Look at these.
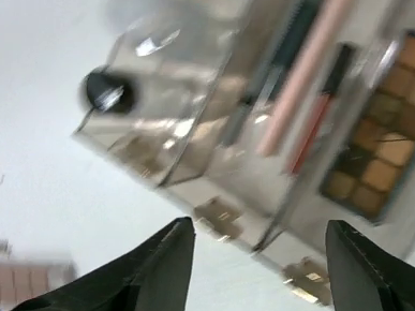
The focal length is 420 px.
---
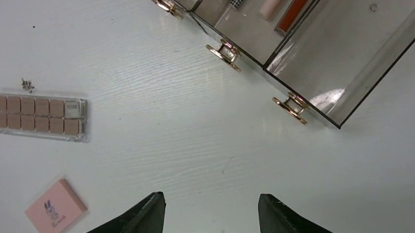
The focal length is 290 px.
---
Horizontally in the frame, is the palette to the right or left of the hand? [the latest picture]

left

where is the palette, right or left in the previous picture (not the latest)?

right

